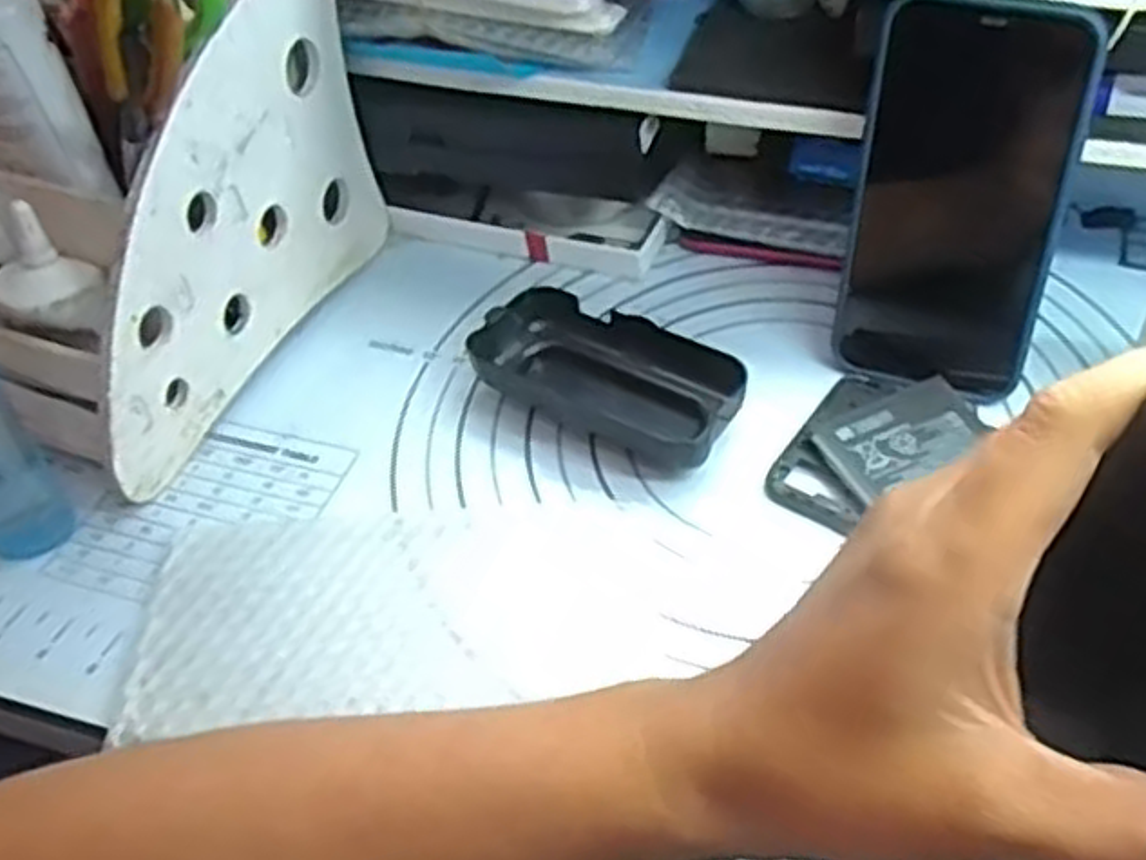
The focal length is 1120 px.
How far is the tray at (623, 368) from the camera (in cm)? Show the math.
Edge pixels: (483, 320), (725, 426)
Actual size ≈ 10.6 cm
Size in the image = √((725 - 483)² + (426 - 320)²) = 264 px
Depth = focal length · actual size / size in the image = 1120 · 10.6 / 264 = 45.0 cm
